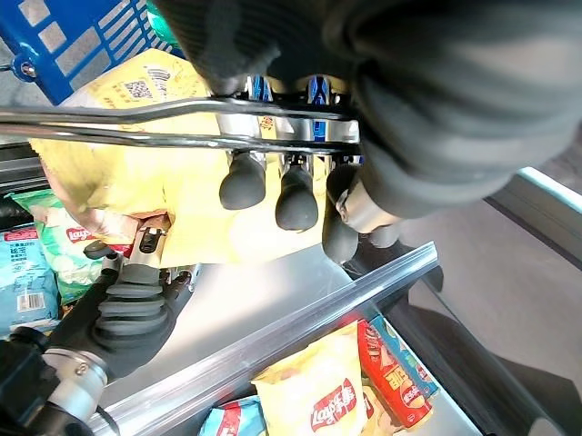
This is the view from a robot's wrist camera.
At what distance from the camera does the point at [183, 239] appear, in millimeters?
207

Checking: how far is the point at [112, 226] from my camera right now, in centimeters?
20.3

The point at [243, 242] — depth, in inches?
8.4

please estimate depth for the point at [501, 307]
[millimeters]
729

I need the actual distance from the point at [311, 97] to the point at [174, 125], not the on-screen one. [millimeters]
107

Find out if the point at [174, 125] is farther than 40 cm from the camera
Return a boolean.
False

